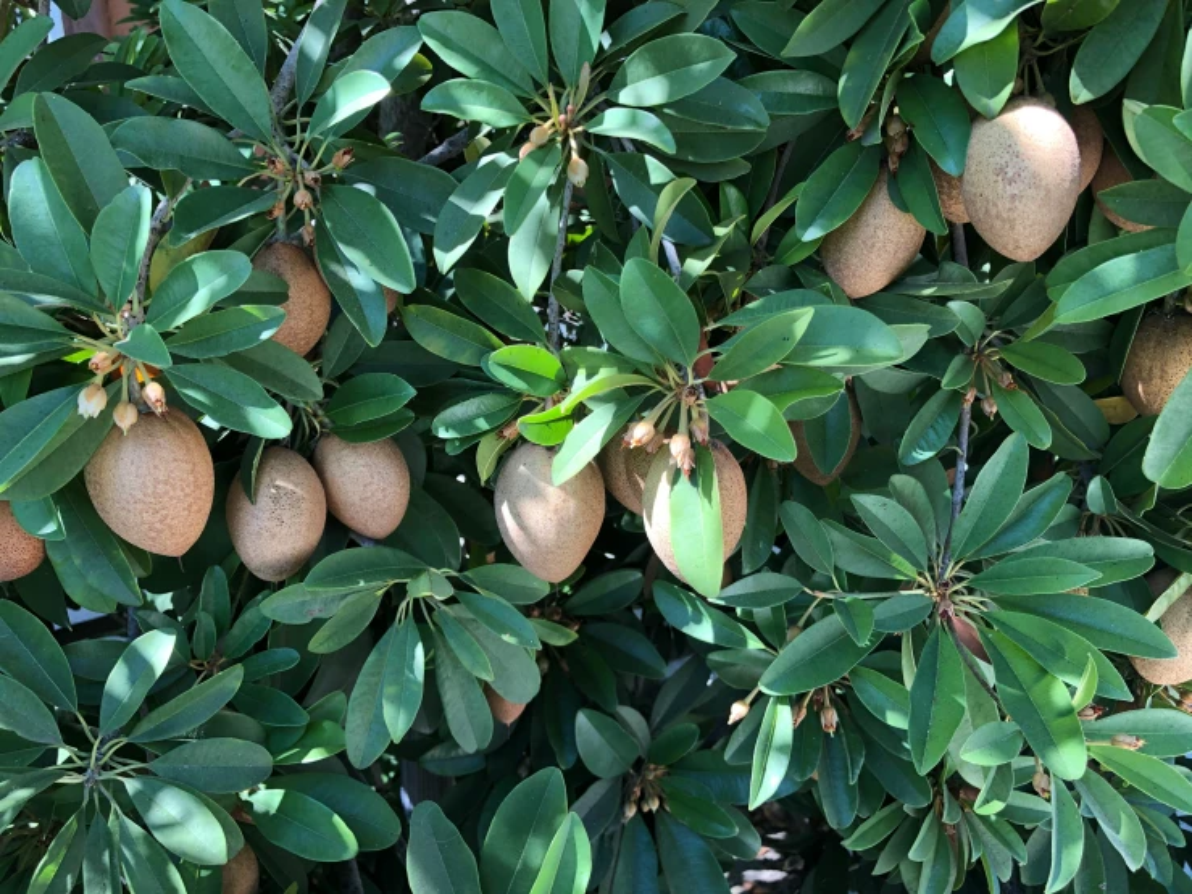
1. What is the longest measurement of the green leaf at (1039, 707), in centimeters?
Approx. 8.8 centimetres
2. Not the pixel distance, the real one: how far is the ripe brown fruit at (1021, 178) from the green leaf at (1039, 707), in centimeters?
Approx. 27.6 centimetres
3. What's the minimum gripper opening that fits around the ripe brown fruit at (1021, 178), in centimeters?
Approx. 6.1 centimetres
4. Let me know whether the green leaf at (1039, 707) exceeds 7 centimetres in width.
No
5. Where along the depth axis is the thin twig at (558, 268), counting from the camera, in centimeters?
Approx. 82.1 centimetres
